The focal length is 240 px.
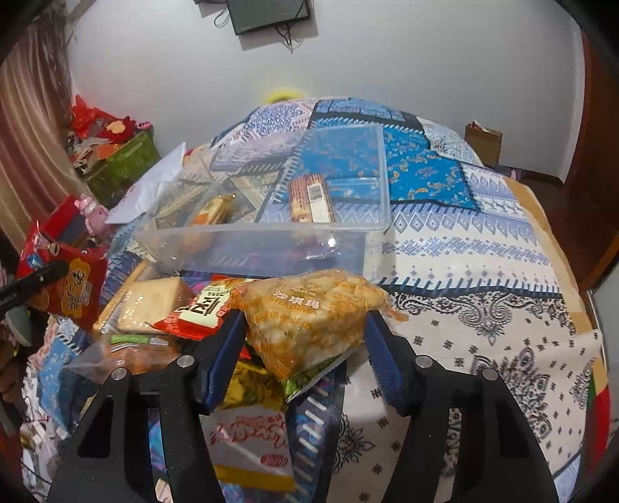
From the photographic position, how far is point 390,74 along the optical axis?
926 millimetres

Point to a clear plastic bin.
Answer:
[271,244]

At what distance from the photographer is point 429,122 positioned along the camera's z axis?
16.63 inches

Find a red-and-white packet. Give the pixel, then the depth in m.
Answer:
(201, 310), 0.146 m

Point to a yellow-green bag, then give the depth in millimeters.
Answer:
[252, 391], 118 millimeters

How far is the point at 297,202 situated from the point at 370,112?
0.340 meters

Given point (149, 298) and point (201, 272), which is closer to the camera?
point (149, 298)

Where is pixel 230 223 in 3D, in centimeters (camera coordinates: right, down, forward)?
(-9.2, -4.2, 29.3)

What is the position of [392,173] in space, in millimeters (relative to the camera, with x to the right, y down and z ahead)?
(115, -106, 279)

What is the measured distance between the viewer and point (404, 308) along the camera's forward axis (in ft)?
0.564

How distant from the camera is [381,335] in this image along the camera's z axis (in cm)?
8.9

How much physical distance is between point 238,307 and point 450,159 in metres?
0.350

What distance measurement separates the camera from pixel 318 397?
5.33 inches

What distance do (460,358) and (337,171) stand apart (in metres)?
0.264

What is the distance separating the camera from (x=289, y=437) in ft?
0.388

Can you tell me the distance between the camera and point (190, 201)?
0.386 meters

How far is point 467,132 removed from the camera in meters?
0.856

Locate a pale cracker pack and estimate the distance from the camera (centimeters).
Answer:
[155, 302], 18.1 centimeters

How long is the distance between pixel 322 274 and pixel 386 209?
6.0cm

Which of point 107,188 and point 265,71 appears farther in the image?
point 107,188

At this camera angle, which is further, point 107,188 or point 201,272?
point 107,188
